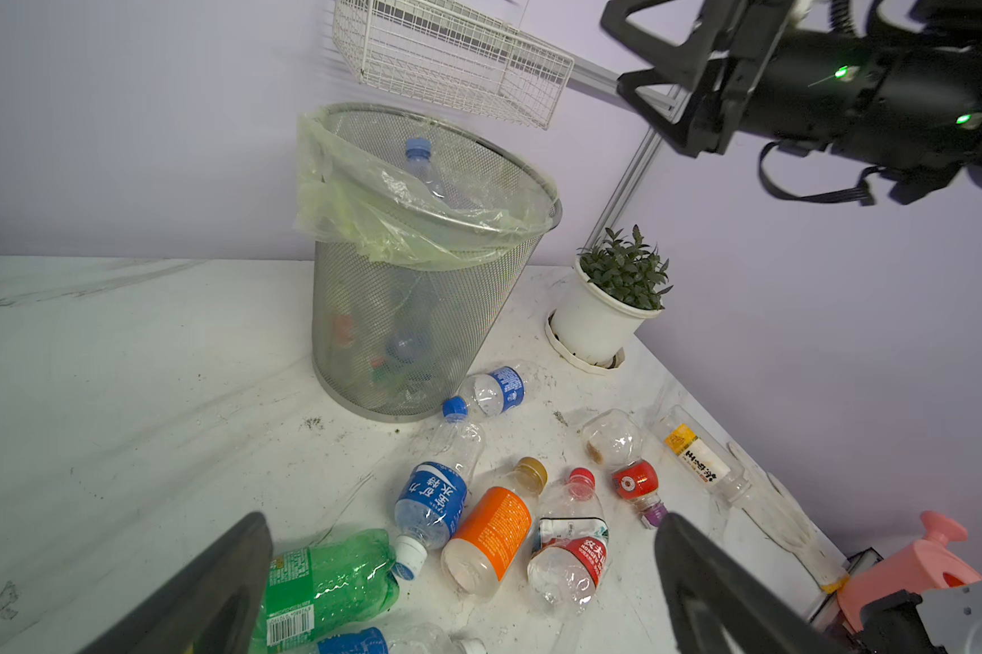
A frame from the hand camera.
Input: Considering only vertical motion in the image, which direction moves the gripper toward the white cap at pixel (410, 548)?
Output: down
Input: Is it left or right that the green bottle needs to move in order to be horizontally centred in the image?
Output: right
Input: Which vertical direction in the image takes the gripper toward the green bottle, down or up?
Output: down
